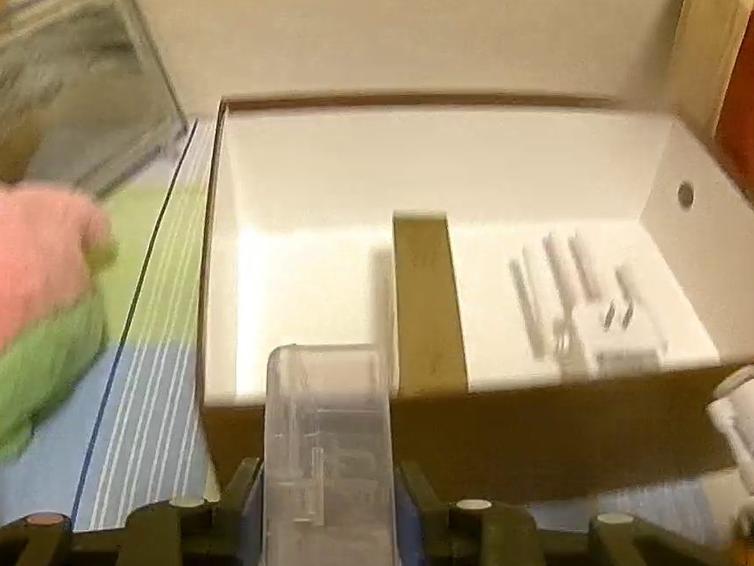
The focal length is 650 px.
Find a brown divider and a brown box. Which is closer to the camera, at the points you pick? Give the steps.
Brown divider: pixel (427, 296), depth ≈ 35.7 cm
Brown box: pixel (526, 444), depth ≈ 27.3 cm
Comparison: 27.3 < 35.7
Answer: brown box
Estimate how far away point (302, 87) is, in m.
0.592
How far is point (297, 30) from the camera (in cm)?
54.9
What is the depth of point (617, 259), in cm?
46.8
